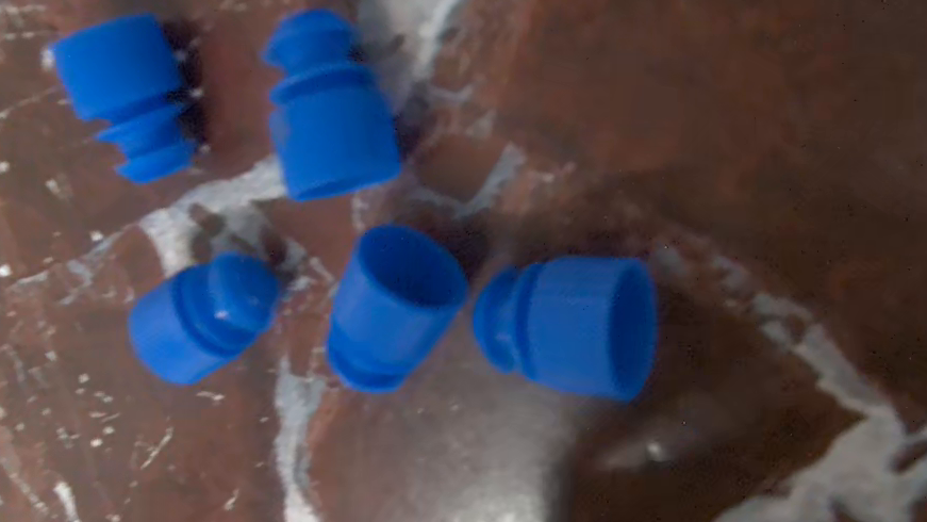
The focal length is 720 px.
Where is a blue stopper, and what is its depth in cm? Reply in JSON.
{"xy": [567, 312], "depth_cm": 8.1}
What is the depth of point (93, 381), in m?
0.14
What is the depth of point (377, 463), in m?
0.12
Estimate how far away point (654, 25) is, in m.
0.08
